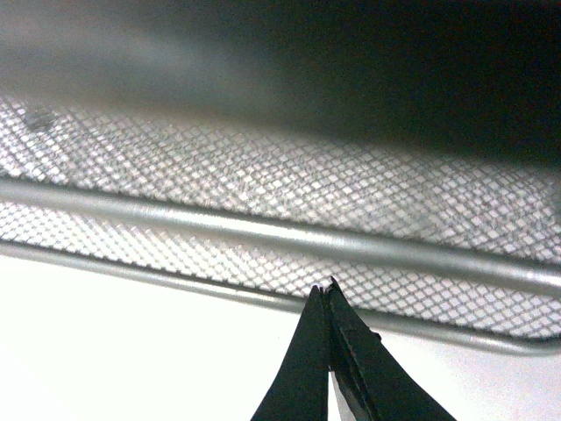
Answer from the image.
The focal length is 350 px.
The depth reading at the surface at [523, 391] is 0.141 m.
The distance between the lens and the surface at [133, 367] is 0.163 m.
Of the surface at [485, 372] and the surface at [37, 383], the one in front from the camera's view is the surface at [485, 372].
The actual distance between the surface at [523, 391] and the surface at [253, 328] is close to 0.114 m.
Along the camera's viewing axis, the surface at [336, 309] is 0.086 m out.
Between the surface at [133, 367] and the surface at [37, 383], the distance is 0.050 m.
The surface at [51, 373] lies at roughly 0.167 m from the camera.
